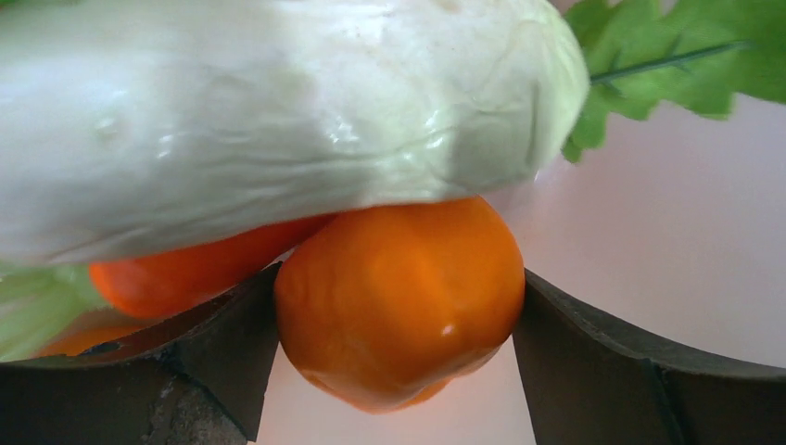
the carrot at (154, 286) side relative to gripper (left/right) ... left
